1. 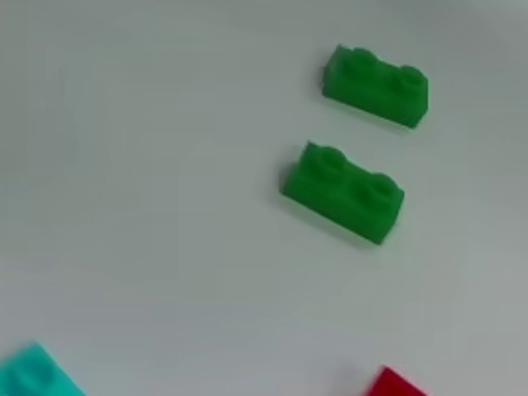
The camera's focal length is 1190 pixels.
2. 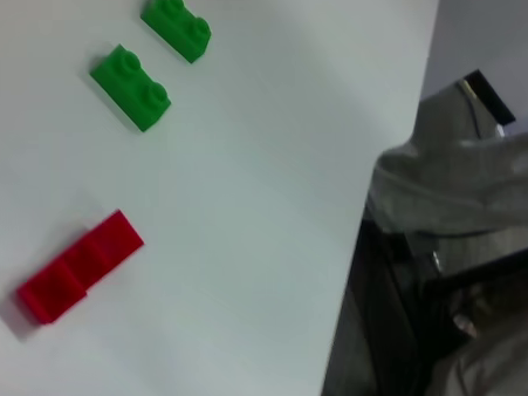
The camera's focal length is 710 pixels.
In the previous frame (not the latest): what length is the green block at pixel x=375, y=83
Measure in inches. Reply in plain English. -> Lengthwise, the green block at pixel x=375, y=83 comes in at around 1.3 inches.
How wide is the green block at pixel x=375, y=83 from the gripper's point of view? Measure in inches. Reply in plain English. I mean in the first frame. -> The breadth of the green block at pixel x=375, y=83 is about 0.7 inches.
